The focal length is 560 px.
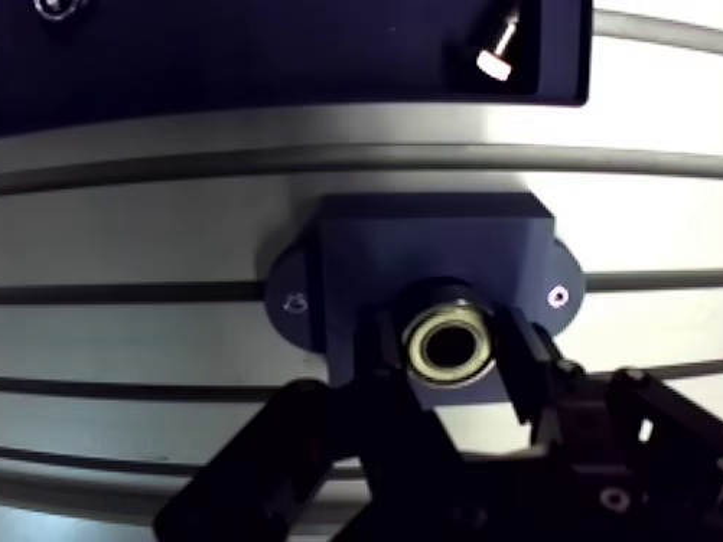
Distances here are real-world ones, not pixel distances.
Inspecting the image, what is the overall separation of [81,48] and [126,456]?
191 mm

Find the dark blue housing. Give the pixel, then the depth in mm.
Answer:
(422,252), 174 mm

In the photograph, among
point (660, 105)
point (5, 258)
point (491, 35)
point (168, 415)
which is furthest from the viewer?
point (168, 415)

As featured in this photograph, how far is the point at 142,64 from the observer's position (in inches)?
6.32

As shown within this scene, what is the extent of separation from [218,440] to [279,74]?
0.164m

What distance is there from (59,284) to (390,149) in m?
0.142

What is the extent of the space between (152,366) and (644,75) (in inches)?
8.88

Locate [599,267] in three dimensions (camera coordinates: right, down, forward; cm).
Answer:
(9.4, -0.2, 20.4)

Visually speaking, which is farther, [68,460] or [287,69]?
[68,460]

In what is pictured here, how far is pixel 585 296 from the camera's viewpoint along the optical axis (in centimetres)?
21.0

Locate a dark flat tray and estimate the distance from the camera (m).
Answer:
[250,59], 0.162 m

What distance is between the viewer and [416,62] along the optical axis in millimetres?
163

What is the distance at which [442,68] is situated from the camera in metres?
0.164

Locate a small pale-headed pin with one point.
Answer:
(500, 46)

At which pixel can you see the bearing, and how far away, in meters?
(450, 346), 0.178 meters

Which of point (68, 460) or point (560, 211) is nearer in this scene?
point (560, 211)

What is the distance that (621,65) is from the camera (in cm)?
16.9

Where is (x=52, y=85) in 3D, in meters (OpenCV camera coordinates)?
(-0.106, -0.064, 0.161)

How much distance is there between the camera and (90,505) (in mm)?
255

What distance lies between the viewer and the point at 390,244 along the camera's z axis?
0.565 feet

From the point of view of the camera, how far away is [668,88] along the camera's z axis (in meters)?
0.172
